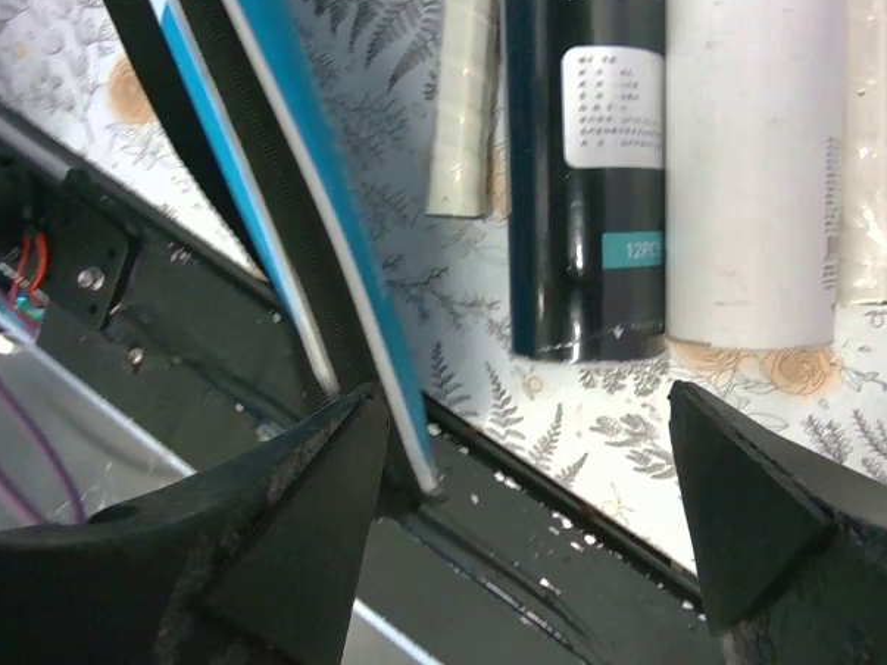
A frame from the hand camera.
(1) Scanning the image like a line of Arabic text, which would you come to first, the dark tube @ 581,3 or the white tube @ 755,11?
Solution: the white tube
(2) In the camera image, does the white tube @ 755,11 fail to be on the gripper's left?
Solution: yes
(3) Is the claim 'the dark tube @ 581,3 is not on the left side of the photo' correct?
Solution: yes
